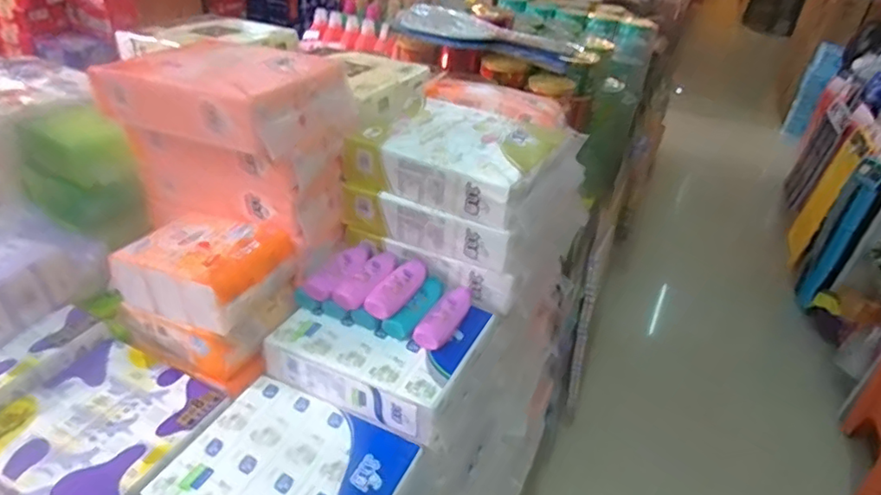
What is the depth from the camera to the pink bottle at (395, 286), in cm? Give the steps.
Opposite edges: (422, 262), (370, 315)
Actual size across the line of sight ~ 13.4 cm
Apparent size = sqrt((422 - 370)**2 + (315 - 262)**2) = 74 px
Focal length ~ 570 px
Distance from the camera = focal length * actual size / apparent size = 570 * 13.4 / 74 = 103.2 cm
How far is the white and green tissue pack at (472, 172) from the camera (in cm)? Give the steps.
Opposite edges: (351, 138), (537, 179)
Actual size across the line of sight ~ 38.4 cm
Apparent size = sqrt((537 - 351)**2 + (179 - 138)**2) = 190 px
Distance from the camera = focal length * actual size / apparent size = 570 * 38.4 / 190 = 115.2 cm
